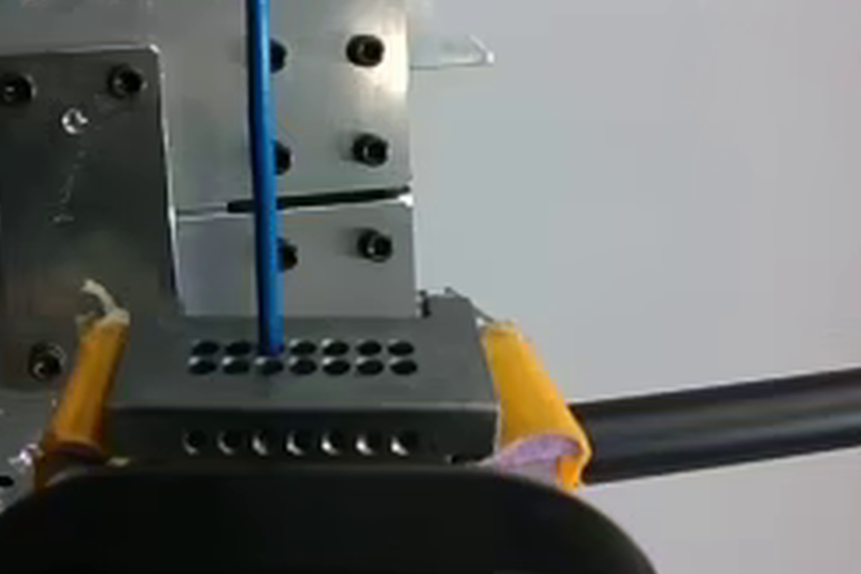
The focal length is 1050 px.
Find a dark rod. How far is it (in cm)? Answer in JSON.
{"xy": [754, 421], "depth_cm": 40.0}
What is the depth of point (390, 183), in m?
0.325
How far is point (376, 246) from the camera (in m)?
0.327
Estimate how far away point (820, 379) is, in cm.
41.0
